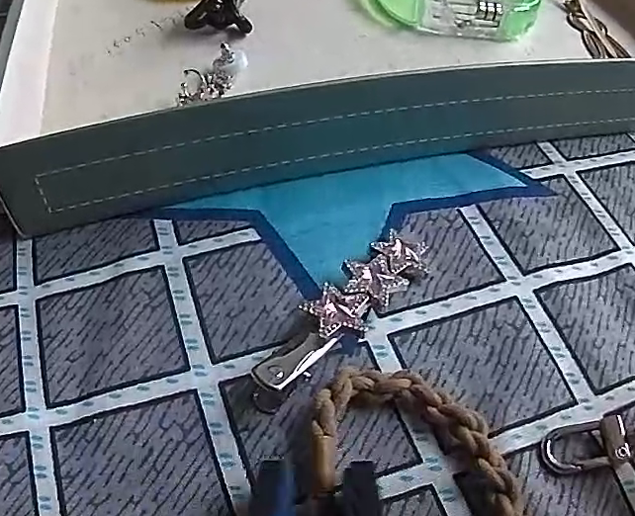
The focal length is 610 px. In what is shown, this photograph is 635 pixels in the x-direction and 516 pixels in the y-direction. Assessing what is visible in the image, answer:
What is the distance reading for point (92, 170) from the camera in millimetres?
158

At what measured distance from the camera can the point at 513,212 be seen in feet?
0.582

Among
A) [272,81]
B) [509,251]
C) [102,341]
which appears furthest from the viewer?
[272,81]

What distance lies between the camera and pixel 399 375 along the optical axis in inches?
5.47

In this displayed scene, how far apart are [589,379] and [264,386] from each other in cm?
8.2

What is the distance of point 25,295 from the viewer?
157mm

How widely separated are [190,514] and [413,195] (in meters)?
0.111

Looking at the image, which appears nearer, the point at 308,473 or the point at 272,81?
the point at 308,473

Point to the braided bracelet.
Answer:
(448,427)

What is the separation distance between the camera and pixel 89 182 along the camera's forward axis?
16.1 centimetres

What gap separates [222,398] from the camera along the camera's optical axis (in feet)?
0.457

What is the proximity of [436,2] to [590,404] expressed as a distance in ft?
0.550

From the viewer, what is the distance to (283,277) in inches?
6.36

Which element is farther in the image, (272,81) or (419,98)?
(272,81)

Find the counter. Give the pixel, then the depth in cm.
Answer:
(116,359), 14.4 cm

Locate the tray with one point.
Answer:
[370, 134]

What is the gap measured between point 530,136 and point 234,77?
4.14 inches

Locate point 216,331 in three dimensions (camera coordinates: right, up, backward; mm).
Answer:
(-25, -18, -151)

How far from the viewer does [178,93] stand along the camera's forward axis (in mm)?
210

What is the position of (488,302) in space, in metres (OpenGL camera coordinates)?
(0.045, -0.011, -0.157)

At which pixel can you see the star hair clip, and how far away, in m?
(360, 291), 0.157 m
